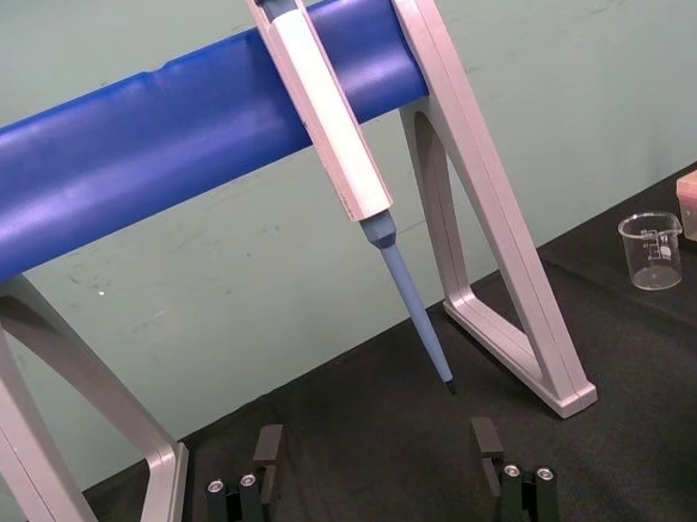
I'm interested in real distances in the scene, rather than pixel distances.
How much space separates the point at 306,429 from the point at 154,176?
212mm

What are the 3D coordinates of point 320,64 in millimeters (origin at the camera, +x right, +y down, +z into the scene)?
(-13, -91, 218)

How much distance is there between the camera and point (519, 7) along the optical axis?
0.659 m

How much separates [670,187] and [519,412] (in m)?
0.284

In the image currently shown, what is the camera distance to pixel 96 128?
9.45 inches

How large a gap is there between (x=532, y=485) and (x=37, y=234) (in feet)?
0.821

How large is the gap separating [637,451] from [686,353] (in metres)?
0.077

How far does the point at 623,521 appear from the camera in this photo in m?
0.202

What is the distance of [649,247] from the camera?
0.307 metres

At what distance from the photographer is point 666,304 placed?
0.305 meters

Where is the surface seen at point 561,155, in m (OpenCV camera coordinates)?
(0.341, -0.169, 0.746)

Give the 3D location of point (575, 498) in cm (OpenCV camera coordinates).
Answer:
(10.8, 11.4, 22.1)

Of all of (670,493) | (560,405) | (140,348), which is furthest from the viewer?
(140,348)

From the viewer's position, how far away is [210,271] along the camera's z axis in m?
0.647

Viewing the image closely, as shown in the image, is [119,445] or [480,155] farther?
[119,445]

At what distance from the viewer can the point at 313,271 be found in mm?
686

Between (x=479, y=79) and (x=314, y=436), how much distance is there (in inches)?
21.71

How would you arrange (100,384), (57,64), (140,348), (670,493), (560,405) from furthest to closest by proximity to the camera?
(140,348), (57,64), (100,384), (560,405), (670,493)

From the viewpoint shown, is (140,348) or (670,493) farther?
(140,348)

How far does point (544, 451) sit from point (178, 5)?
0.597m

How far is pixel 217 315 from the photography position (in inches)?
26.31

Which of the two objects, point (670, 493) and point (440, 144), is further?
point (440, 144)

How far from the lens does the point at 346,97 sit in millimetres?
240
